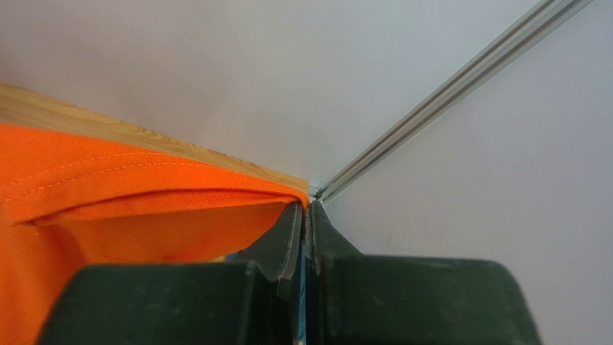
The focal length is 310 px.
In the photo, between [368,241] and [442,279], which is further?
[368,241]

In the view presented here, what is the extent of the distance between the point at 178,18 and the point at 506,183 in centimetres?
51.9

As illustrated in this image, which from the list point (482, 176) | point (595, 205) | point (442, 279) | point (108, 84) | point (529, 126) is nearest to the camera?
point (442, 279)

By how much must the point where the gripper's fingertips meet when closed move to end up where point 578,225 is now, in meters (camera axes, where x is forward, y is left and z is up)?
(0.168, -0.287, -0.039)

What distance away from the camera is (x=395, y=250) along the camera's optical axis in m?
0.548

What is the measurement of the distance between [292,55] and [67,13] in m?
0.345

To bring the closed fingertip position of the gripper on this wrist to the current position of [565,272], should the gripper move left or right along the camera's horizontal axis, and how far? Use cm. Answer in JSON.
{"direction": "right", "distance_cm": 27.1}

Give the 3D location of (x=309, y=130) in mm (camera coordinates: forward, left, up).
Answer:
(649, -14, 86)

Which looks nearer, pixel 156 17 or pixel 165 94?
pixel 156 17

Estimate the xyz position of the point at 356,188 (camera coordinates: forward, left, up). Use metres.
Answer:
(0.722, -0.126, -0.040)

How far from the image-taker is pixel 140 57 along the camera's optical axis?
520mm

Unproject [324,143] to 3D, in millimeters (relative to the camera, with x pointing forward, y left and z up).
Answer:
(680, -49, 62)

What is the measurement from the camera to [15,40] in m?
0.507

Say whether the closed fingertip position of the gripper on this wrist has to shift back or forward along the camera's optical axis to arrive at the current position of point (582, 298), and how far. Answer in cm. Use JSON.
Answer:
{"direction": "forward", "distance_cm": 14.8}

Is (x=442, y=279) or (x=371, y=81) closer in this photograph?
(x=442, y=279)

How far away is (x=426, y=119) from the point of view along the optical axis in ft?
1.850

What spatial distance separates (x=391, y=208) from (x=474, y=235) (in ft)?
0.614

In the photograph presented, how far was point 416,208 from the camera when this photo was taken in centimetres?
53.5

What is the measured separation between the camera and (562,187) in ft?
1.117

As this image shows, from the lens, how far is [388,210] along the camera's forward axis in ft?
1.968

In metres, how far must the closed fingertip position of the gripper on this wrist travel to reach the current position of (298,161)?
0.595

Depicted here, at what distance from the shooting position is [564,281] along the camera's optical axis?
12.31 inches

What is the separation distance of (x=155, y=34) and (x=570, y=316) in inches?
25.12

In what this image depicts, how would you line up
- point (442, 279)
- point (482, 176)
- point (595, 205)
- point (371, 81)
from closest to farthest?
point (442, 279), point (595, 205), point (482, 176), point (371, 81)

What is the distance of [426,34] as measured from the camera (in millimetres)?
456

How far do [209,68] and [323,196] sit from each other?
0.443 meters

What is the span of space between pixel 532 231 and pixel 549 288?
0.207ft
